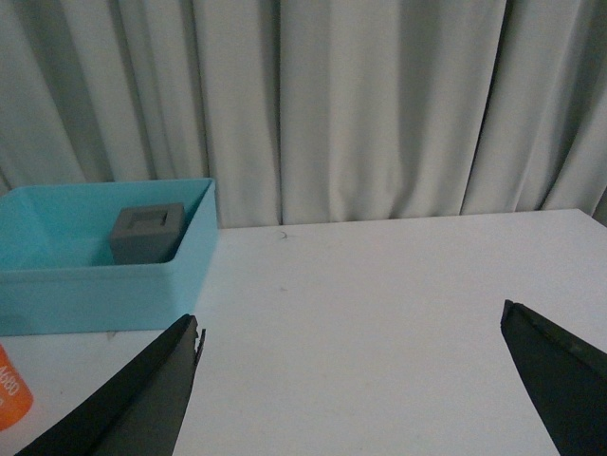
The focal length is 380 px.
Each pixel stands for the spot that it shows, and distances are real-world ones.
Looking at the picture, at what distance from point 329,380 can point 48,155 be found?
53.6 cm

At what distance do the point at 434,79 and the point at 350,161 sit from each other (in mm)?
176

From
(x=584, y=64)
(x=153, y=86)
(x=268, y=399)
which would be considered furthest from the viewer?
(x=584, y=64)

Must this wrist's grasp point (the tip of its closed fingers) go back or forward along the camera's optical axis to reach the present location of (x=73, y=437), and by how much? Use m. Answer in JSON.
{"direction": "back", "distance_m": 0.039}

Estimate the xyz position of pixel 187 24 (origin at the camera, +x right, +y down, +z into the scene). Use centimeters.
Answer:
(-15.6, -27.9, 50.2)

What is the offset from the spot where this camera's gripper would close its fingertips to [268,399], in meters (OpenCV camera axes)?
(-0.043, 0.145, 0.278)

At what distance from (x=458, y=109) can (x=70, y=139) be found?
601mm

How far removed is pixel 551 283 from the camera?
0.521 m

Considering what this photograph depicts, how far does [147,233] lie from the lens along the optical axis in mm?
501

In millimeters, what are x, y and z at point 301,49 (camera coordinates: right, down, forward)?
(-4, -251, 517)

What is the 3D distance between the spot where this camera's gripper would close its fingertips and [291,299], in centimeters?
41.4

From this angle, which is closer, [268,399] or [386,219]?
[268,399]

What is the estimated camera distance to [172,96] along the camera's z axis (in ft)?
1.759

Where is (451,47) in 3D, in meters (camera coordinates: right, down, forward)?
(0.205, -0.257, 0.520)

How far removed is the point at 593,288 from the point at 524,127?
0.258 metres

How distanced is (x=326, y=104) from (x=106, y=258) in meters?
0.419

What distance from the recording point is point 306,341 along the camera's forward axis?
44.4 cm

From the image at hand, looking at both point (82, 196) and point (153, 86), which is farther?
point (82, 196)

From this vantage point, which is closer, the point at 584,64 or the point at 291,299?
the point at 291,299

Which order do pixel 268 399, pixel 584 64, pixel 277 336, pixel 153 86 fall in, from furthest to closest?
pixel 584 64
pixel 153 86
pixel 277 336
pixel 268 399

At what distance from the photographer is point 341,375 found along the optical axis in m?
0.401

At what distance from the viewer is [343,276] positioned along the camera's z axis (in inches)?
21.57

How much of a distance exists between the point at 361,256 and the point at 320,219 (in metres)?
0.127

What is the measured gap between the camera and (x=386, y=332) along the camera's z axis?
453mm

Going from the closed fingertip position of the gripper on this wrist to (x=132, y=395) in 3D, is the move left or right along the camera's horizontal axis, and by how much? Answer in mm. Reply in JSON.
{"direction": "left", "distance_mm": 40}

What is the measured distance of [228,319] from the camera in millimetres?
479

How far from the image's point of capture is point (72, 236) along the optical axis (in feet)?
2.115
